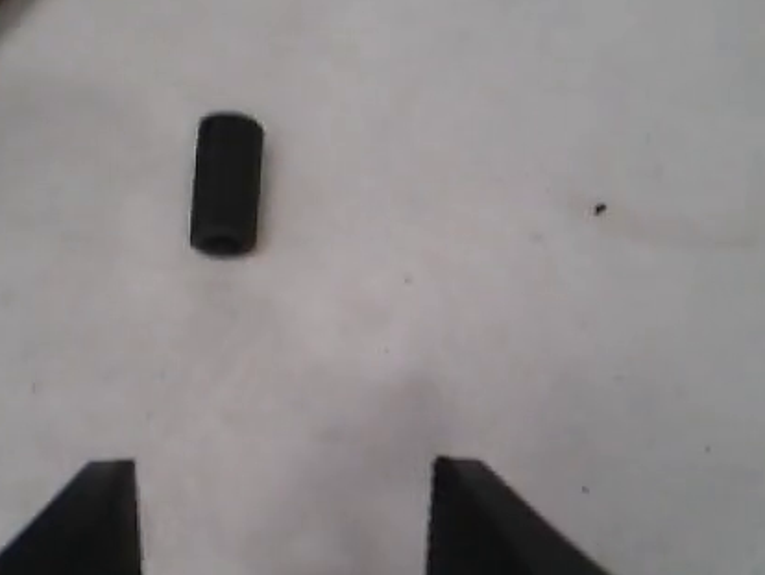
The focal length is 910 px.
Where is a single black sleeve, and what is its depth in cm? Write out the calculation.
Position in the image: (228, 185)
Edges: (221, 258), (232, 114)
Size in pixels = sqrt((232 - 221)^2 + (258 - 114)^2) = 144 px
True size ≈ 3.9 cm
Depth = focal length * true size / size in pixels = 910 * 3.9 / 144 = 24.6 cm
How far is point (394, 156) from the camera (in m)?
0.256
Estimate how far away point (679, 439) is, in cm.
23.3
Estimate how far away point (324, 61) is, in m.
0.265
